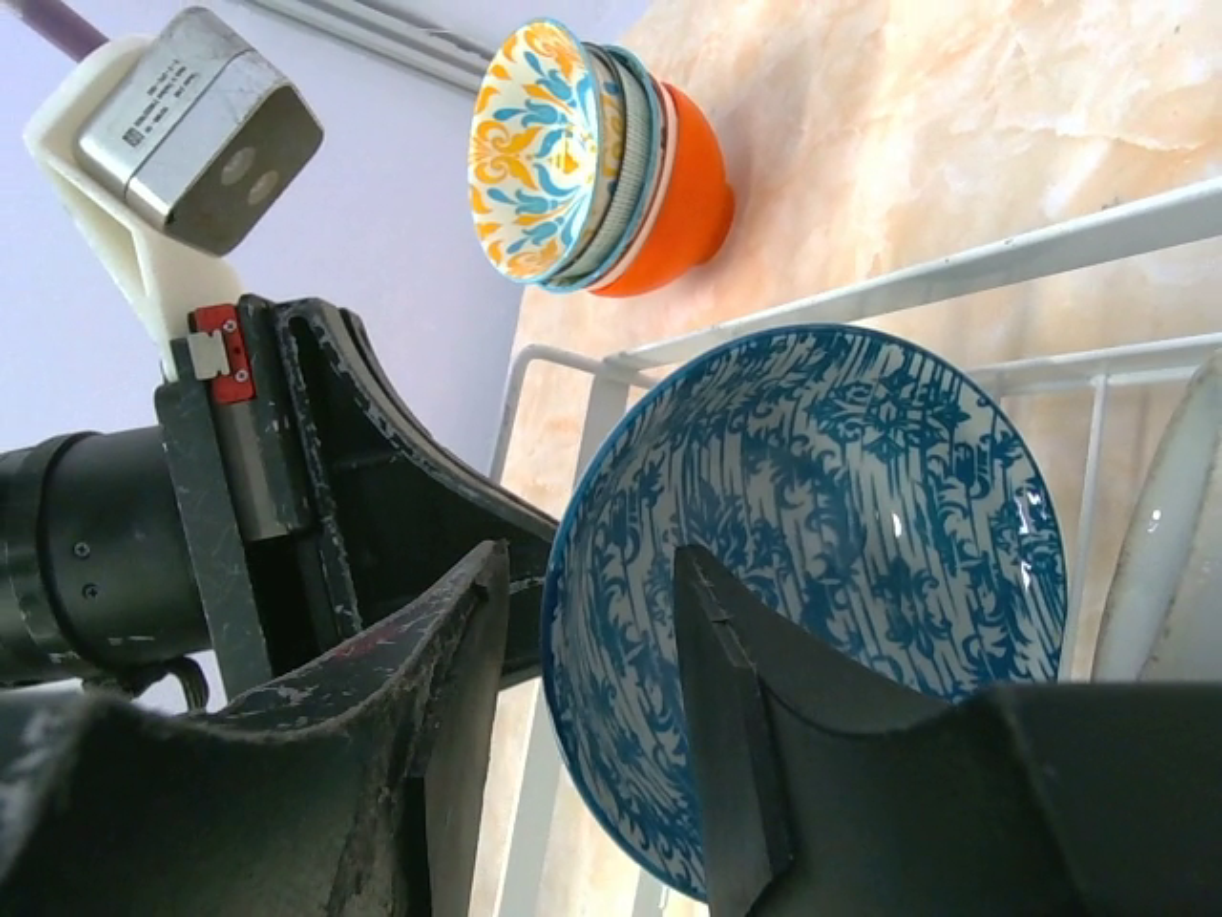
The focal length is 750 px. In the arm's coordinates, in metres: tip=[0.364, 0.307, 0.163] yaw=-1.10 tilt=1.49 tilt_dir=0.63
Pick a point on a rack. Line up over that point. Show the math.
Rack: pixel (1012, 377)
Going straight down, the gripper lands at: (618, 571)
Offset right in the picture: about 0.018 m
Offset up in the picture: about 0.085 m
Picture right, in the arm's axes = (cos(yaw), sin(yaw)) = (cos(-1.10), sin(-1.10)) = (0.454, -0.891)
Picture up, in the arm's axes = (-sin(yaw), cos(yaw)) = (0.891, 0.454)
Move = offset right * picture right + offset up * picture up = 0.018 * (0.454, -0.891) + 0.085 * (0.891, 0.454) = (0.084, 0.023) m
Goal = tip + move = (0.364, 0.307) + (0.084, 0.023) = (0.448, 0.330) m
Distance to move = sqrt(0.084^2 + 0.023^2) = 0.087 m
Already lined up (within 0.02 m)? 0.087 >= 0.02, so no
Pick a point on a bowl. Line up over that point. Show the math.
Bowl: pixel (829, 457)
Going straight down, the gripper lands at: (618, 571)
Offset right in the picture: about 0.021 m
Offset up in the picture: about 0.028 m
Picture right, in the arm's axes = (cos(yaw), sin(yaw)) = (cos(-1.10), sin(-1.10)) = (0.454, -0.891)
Picture up, in the arm's axes = (-sin(yaw), cos(yaw)) = (0.891, 0.454)
Move = offset right * picture right + offset up * picture up = 0.021 * (0.454, -0.891) + 0.028 * (0.891, 0.454) = (0.034, -0.006) m
Goal = tip + move = (0.364, 0.307) + (0.034, -0.006) = (0.398, 0.301) m
Distance to move = sqrt(0.034^2 + (-0.006)^2) = 0.035 m
Already lined up (within 0.02 m)? 0.035 >= 0.02, so no
